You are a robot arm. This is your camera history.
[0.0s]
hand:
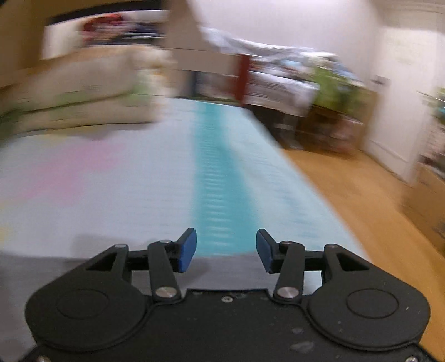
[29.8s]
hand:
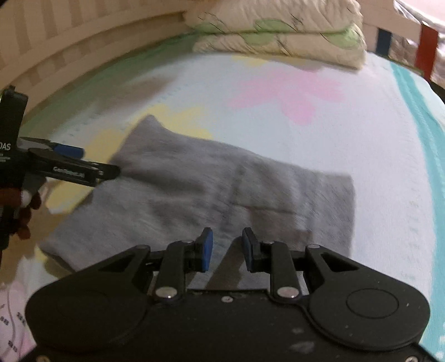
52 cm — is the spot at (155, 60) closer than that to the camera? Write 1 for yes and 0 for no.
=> 0
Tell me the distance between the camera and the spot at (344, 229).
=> about 17.6 cm
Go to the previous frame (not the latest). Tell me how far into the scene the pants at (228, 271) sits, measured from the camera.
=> about 22.5 cm
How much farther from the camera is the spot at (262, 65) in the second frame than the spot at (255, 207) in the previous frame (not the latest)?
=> 21.4 cm
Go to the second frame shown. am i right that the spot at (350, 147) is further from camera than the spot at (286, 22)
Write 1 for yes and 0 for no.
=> 0
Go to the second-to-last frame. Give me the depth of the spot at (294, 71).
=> about 130.6 cm
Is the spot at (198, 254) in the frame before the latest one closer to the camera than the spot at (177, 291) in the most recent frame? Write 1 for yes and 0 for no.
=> 0
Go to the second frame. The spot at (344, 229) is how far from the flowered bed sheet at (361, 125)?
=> about 25.3 cm
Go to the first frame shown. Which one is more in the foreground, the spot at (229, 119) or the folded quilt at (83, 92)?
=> the folded quilt at (83, 92)
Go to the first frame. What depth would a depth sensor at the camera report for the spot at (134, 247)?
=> about 23.2 cm
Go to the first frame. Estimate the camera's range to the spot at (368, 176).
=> about 157.8 cm
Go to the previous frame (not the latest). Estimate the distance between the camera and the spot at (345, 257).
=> about 7.6 cm
